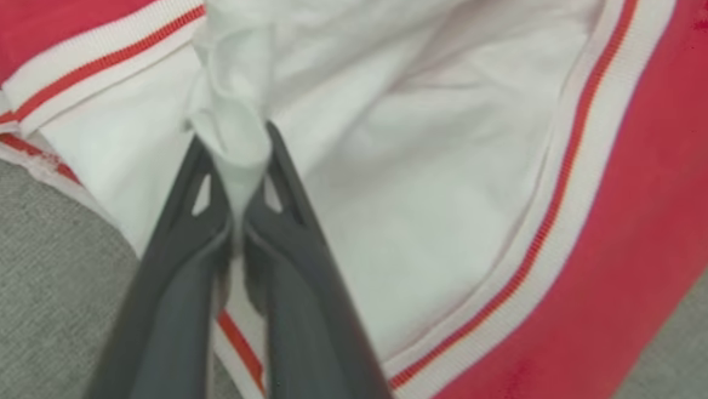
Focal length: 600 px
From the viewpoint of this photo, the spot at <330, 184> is 149 mm away.
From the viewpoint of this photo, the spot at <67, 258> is 161 mm away.
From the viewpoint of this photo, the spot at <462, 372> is 171 mm away.
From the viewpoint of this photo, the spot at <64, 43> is 154 mm away.
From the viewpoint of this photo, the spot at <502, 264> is 168 mm away.
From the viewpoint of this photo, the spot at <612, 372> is 188 mm away.
